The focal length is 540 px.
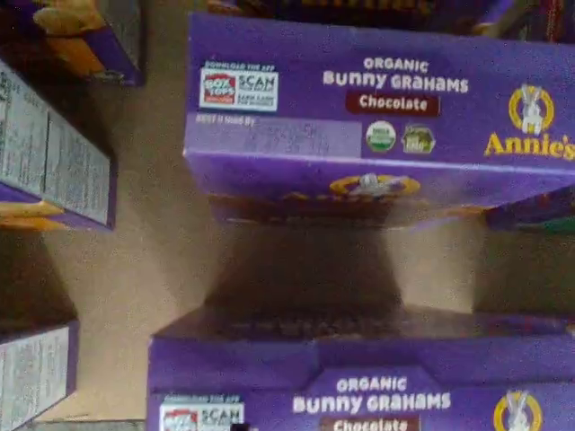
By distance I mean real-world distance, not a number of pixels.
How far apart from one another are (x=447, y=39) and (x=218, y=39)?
0.076m

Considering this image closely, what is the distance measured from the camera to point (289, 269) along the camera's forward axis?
369 mm

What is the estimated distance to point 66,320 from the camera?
352mm

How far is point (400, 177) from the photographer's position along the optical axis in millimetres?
191

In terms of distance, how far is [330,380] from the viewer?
163mm

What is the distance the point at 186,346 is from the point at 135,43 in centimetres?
24.5

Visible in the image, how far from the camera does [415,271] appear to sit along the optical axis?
376 millimetres

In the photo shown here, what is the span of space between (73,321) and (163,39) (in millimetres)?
197

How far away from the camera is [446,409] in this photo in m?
0.166

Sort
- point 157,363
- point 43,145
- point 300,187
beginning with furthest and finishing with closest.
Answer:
1. point 43,145
2. point 300,187
3. point 157,363

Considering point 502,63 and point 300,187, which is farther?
point 300,187

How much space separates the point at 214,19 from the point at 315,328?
11.7 cm

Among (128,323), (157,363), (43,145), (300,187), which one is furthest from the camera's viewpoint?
(128,323)

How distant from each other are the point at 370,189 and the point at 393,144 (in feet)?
0.126

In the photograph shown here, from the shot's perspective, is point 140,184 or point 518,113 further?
point 140,184

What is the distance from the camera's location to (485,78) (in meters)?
0.180

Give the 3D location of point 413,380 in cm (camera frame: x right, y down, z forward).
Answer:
(3.6, 4.7, 16.5)

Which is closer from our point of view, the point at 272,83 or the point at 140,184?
the point at 272,83

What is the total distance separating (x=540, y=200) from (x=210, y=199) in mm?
194

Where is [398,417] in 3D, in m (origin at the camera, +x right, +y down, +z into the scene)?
(0.031, 0.058, 0.164)

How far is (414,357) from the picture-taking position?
16.7 centimetres

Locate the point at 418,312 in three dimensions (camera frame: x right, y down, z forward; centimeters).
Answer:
(6.9, 4.8, 30.3)

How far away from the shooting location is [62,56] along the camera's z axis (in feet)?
1.050
